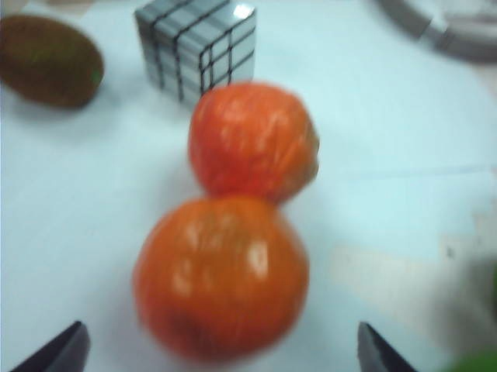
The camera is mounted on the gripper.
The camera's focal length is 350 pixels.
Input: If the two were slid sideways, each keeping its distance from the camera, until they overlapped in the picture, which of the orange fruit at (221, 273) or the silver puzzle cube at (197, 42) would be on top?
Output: the orange fruit
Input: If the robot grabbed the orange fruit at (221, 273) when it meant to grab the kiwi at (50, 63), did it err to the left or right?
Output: right
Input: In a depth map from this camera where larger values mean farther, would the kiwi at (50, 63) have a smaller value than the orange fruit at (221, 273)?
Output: no
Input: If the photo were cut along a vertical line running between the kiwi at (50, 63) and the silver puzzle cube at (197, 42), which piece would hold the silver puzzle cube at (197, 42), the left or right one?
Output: right
